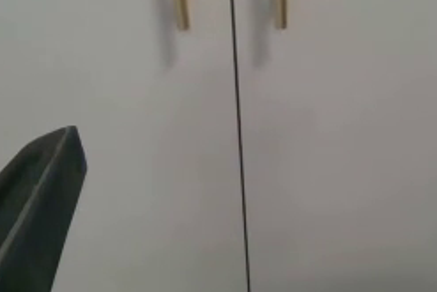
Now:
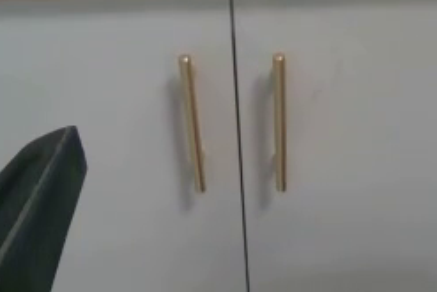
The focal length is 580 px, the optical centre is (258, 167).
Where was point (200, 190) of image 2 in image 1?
[184, 29]
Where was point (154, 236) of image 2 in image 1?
[132, 103]
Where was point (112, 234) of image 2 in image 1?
[83, 100]
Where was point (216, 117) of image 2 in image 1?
out of view
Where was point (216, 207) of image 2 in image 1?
[204, 63]
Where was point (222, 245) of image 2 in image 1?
[211, 116]
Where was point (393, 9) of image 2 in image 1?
out of view
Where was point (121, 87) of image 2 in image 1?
out of view
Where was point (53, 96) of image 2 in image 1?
out of view
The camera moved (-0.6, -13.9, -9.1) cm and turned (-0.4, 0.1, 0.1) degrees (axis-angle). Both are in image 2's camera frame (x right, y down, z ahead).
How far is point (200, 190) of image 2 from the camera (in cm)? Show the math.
In image 1: (184, 29)
Lens distortion: small
Corrected for the turn = (184, 29) rotated by (0.4, -0.1, -0.1) degrees = (183, 25)
Disparity in y = 25 − 190 = -165 px
Pixels from centre = 25 − 167 = -142 px
Depth = (focal length × move down − pixels from centre × move ahead) / disparity = (580 × (-13.9) − (-142) × (-9.1)) / (-165) = (-8062 − 1292.2) / (-165) = -9354.2 / (-165) = 56.7 cm
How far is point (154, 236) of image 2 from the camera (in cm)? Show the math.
In image 1: (132, 103)
Lens distortion: small
Corrected for the turn = (132, 103) rotated by (0.4, -0.1, -0.1) degrees = (131, 99)
Disparity in y = 99 − 236 = -137 px
Pixels from centre = 99 − 167 = -68 px
Depth = (focal length × move down − pixels from centre × move ahead) / disparity = (580 × (-13.9) − (-68) × (-9.1)) / (-137) = (-8062 − 618.8) / (-137) = -8680.8 / (-137) = 63.4 cm
